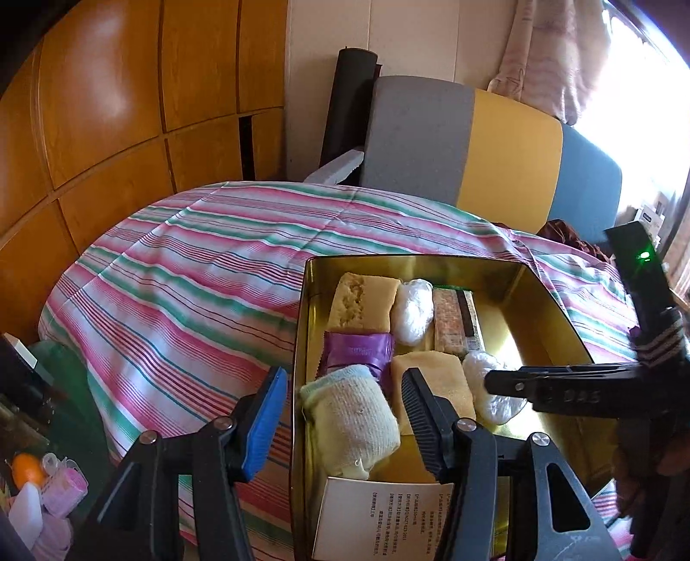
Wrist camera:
To centre the dark red garment located at (556, 230) in the frame, would a left or right pan of the camera help?
Answer: right
Which side of the image, right or left, is nearer to the dark red garment located at (556, 230)?
Answer: right
